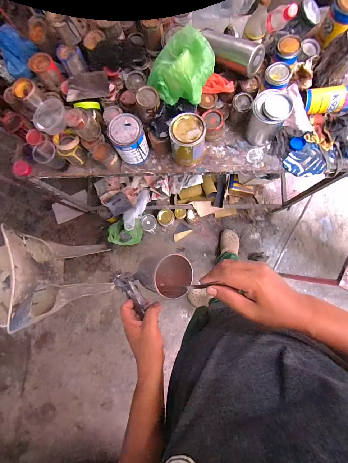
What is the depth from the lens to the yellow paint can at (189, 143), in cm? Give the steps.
Edge pixels: (187, 112), (187, 167)
Real size parallel to the image plane ≈ 17.0 cm
Size in the image = 167 - 112 = 55 px
Focal length ≈ 210 px
Distance = focal length · real size / size in the image = 210 · 17.0 / 55 = 64.9 cm
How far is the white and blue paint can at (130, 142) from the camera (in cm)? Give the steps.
Edge pixels: (116, 115), (144, 162)
Real size parallel to the image plane ≈ 17.5 cm
Size in the image = √((144 - 116)² + (162 - 115)²) = 55 px
Distance = focal length · real size / size in the image = 210 · 17.5 / 55 = 66.8 cm
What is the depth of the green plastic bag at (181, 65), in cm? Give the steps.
Edge pixels: (199, 31), (166, 104)
Real size parallel to the image plane ≈ 23.0 cm
Size in the image = √((199 - 166)² + (104 - 31)²) = 80 px
Distance = focal length · real size / size in the image = 210 · 23.0 / 80 = 60.4 cm
